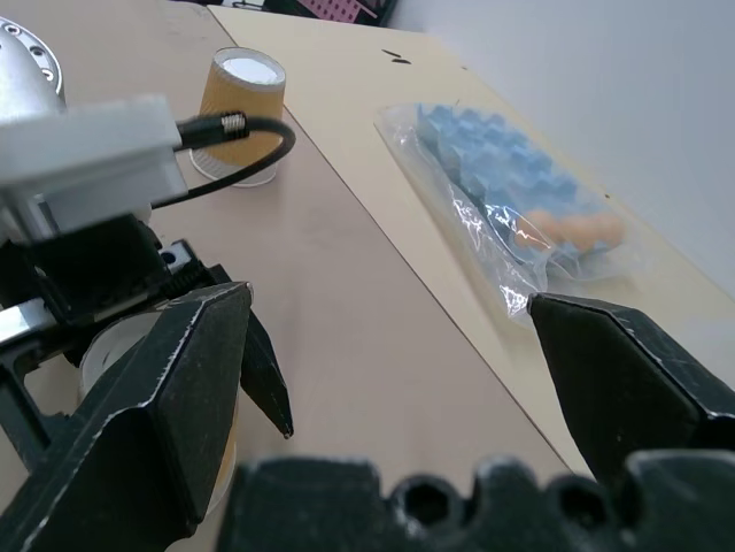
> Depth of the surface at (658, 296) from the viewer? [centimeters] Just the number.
45.1
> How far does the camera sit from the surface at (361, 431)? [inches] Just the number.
10.0
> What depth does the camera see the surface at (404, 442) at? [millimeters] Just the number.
259
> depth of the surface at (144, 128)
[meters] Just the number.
0.117
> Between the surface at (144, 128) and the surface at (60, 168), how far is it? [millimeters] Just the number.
22
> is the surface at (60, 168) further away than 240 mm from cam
No.
